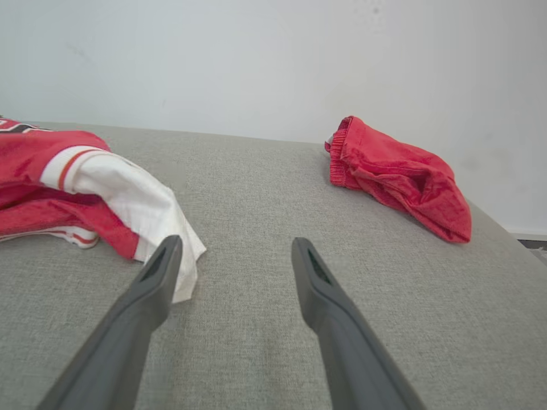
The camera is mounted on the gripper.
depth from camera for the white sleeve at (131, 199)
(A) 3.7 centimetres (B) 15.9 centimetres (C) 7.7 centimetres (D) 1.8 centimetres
B

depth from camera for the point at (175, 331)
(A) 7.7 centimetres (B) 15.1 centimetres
B

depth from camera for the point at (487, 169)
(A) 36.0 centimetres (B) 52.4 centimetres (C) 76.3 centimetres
C

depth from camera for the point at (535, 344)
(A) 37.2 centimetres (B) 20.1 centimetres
B

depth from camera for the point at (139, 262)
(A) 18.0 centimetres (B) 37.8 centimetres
A

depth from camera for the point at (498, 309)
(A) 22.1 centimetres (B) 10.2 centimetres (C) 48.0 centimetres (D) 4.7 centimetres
A

